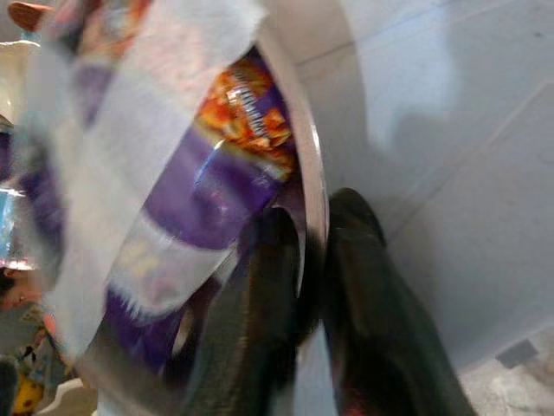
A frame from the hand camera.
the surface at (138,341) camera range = 5.0 in
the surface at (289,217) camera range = 3.8 in
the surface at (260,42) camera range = 3.4 in
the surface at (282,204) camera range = 3.9 in
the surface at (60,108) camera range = 5.2 in
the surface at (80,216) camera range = 5.0 in
